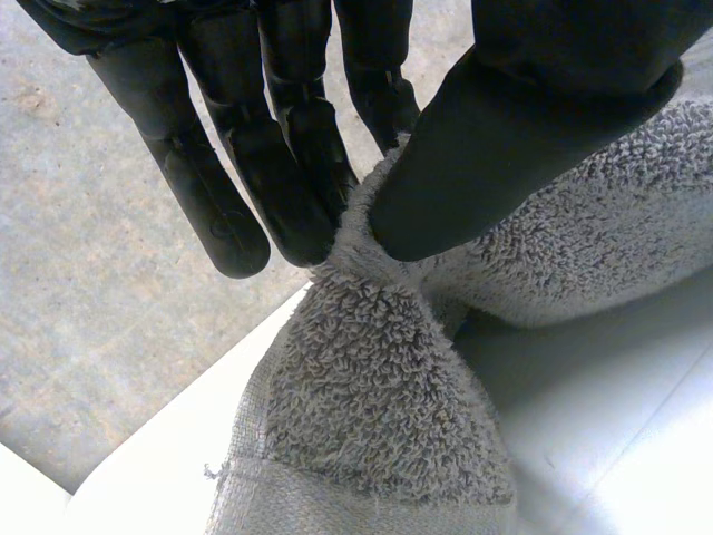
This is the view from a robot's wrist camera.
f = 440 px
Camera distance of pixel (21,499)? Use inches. 20.3 inches.
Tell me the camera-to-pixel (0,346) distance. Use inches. 21.9 inches.
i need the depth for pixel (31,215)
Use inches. 21.7 inches.
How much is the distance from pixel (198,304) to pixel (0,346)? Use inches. 9.6 inches.
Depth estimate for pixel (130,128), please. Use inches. 22.8 inches.
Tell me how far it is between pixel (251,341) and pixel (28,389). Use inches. 11.5 inches.
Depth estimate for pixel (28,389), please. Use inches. 22.5 inches.
